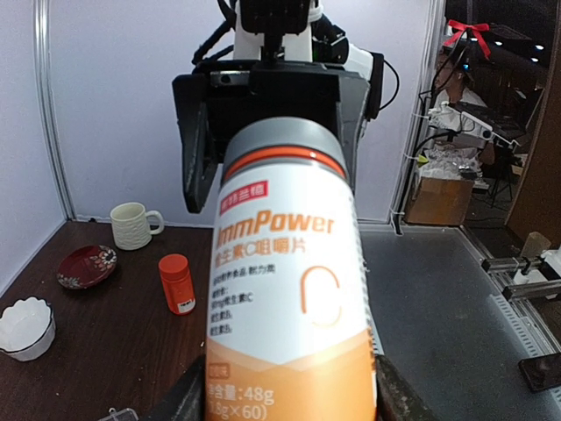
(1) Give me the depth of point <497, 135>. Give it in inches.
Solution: 19.8 inches.
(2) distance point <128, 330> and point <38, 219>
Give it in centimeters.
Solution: 49.2 centimeters.
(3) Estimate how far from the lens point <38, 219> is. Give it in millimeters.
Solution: 628 millimeters.
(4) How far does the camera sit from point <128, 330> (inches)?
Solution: 18.0 inches.
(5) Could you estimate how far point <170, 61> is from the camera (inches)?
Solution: 23.8 inches.
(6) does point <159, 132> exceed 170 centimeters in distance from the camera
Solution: No.
